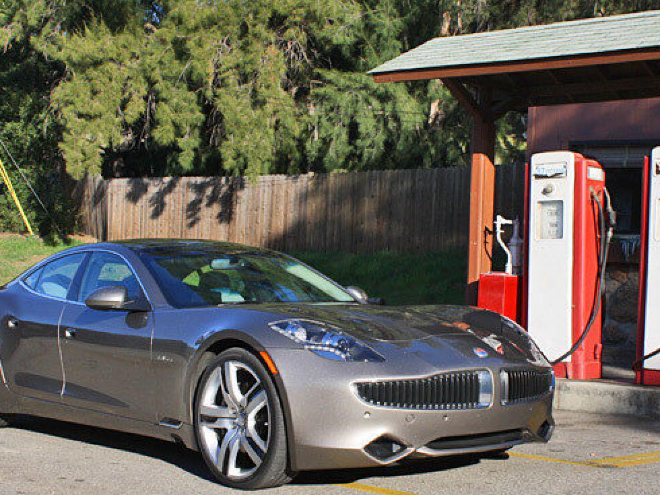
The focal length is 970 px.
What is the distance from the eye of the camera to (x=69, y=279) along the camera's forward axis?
22.0ft

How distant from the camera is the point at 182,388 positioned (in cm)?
555

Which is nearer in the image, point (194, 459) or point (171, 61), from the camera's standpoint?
point (194, 459)

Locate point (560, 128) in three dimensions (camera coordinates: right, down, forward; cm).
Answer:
(318, -164, 1335)

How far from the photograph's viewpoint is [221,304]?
5925 mm

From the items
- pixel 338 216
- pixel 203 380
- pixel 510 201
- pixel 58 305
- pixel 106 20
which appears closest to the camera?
pixel 203 380

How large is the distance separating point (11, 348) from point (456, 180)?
14.2 m

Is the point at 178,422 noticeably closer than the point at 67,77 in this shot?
Yes

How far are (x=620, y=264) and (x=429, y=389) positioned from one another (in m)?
8.22

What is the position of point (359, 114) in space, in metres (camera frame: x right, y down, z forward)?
(0.72, -3.27, 23.93)

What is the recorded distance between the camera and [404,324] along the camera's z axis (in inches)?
226

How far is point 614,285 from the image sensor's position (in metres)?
12.6

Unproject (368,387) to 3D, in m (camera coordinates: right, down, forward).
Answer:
(0.20, 0.72, 5.00)

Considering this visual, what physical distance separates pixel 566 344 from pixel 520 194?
9.54 m

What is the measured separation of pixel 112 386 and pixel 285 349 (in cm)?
143

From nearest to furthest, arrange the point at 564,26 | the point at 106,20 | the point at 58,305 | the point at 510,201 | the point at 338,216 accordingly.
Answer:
1. the point at 58,305
2. the point at 564,26
3. the point at 510,201
4. the point at 338,216
5. the point at 106,20

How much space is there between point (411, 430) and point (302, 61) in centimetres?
2165

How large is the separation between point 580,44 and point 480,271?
3254 mm

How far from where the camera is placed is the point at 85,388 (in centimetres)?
618

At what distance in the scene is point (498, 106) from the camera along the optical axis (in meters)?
13.2

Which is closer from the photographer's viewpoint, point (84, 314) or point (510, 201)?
point (84, 314)

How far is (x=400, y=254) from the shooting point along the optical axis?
21.1 m

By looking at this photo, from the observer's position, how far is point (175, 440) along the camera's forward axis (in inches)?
223
